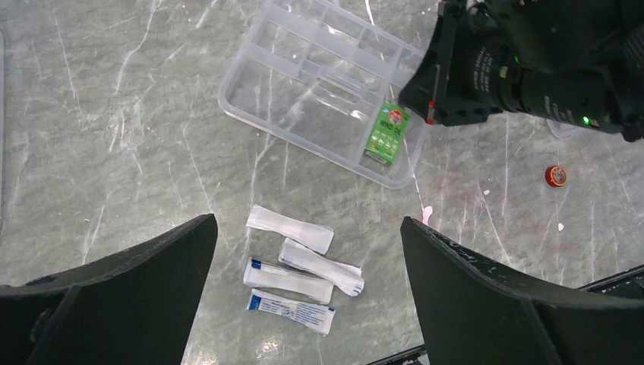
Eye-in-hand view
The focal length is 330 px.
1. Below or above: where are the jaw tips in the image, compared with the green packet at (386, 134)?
Below
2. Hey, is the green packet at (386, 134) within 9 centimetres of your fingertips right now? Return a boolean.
False
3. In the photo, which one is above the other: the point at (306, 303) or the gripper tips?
The gripper tips
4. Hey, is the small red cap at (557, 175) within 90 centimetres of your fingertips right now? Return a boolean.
True
